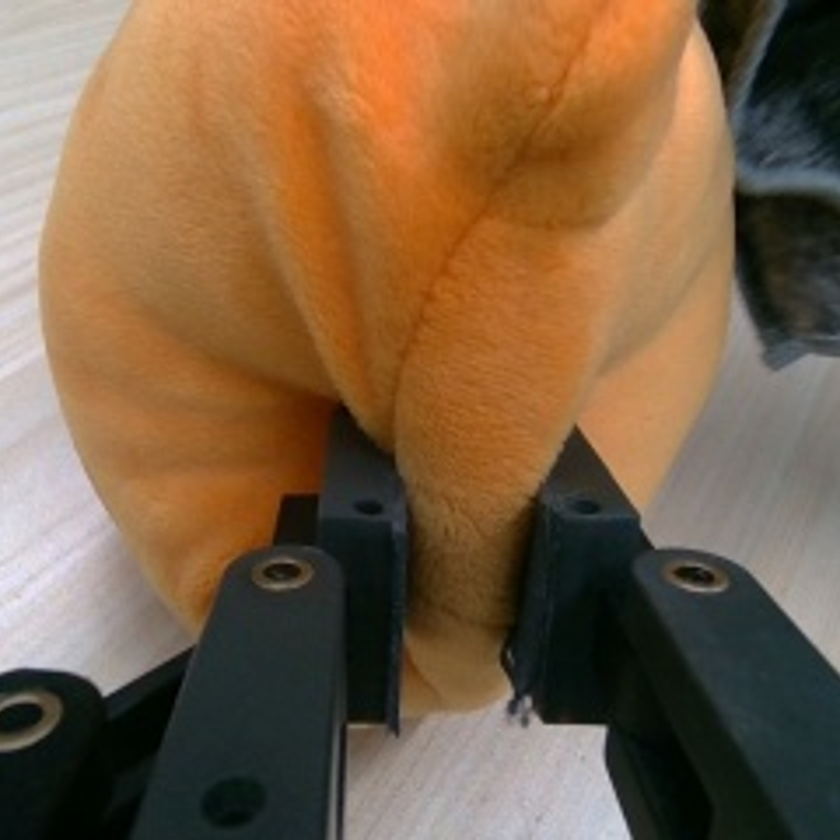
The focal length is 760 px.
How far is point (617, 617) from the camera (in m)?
0.075
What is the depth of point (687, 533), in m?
0.194
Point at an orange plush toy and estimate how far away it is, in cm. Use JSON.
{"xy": [390, 264], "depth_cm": 7.1}
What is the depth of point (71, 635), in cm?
14.3
